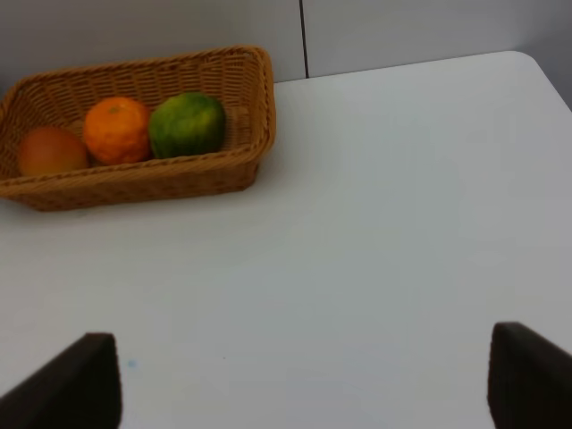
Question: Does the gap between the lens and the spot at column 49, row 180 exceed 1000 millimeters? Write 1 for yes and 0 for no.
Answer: 0

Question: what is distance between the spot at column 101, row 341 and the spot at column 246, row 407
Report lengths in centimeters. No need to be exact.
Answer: ~30 centimeters

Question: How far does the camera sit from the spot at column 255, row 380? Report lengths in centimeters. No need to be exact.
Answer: ~41 centimeters

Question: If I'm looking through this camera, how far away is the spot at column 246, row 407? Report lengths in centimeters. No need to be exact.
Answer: ~39 centimeters

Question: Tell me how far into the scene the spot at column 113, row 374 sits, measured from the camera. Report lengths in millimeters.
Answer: ~124 millimeters

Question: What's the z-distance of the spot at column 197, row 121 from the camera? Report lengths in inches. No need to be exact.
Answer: ~21 inches

